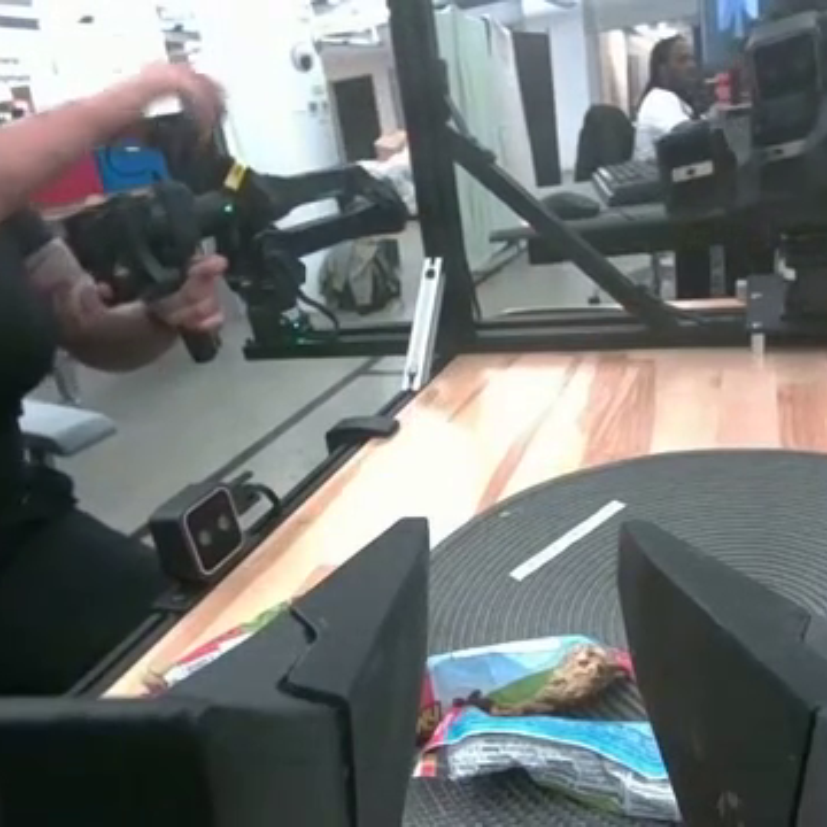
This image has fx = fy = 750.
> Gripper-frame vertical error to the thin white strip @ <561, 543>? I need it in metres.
down by 0.166 meters
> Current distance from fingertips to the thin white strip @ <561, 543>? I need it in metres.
about 0.336 meters
